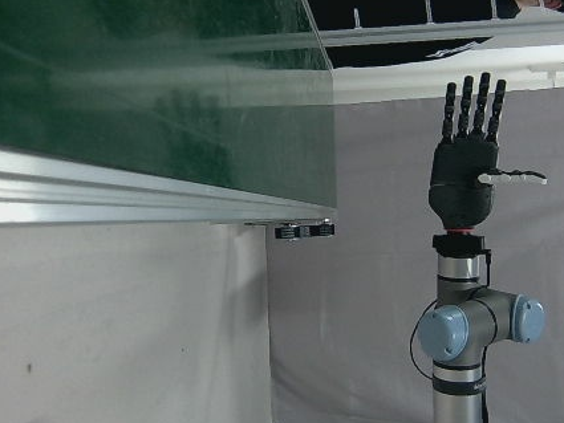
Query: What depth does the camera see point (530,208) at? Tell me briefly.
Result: It's roughly 138.3cm from the lens.
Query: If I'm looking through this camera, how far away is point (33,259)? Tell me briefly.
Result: 53.6cm, roughly.
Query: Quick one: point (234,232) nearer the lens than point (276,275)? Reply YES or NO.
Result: YES
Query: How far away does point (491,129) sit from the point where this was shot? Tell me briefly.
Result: Approximately 103.6cm.
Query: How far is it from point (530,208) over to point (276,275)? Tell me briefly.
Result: roughly 62.1cm
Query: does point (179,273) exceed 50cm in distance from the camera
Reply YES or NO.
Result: YES
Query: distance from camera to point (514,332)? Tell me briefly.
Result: Roughly 96.7cm.
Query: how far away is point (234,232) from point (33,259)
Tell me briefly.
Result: About 66.8cm, straight-line.
